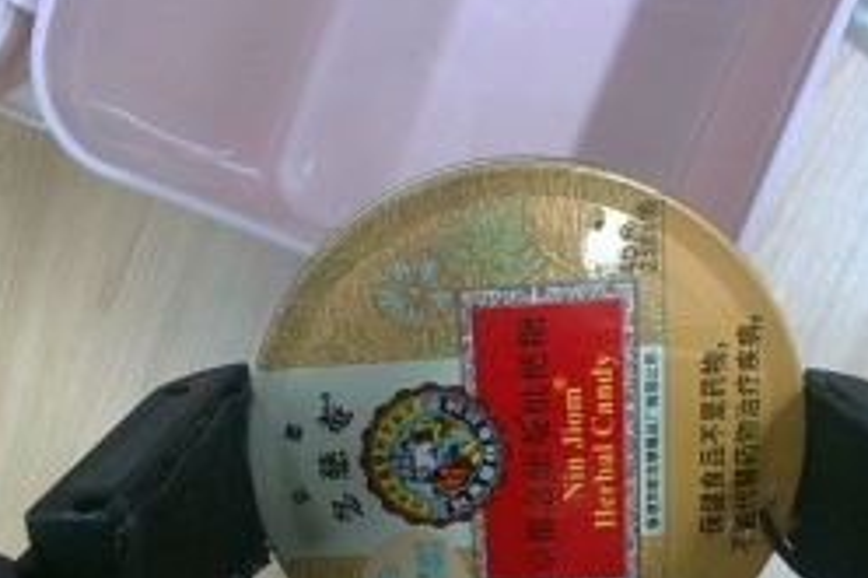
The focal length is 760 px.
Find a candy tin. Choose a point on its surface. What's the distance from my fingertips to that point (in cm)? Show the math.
Where the fingertips would meet: at (516, 443), depth: about 11.4 cm
Candy tin: at (526, 425), depth: about 9.0 cm
Forward = object depth - fingertip depth = 9.0 - 11.4 = -2.4 cm
Right of the fingertips: about -0.1 cm
Down from the fingertips: about -0.4 cm
Distance = sqrt(forward^2 + right^2 + down^2) = sqrt((-2.4)^2 + (-0.1)^2 + (-0.4)^2) = 2.4 cm
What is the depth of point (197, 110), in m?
0.214
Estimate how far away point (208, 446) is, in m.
0.082
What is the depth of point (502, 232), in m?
0.085
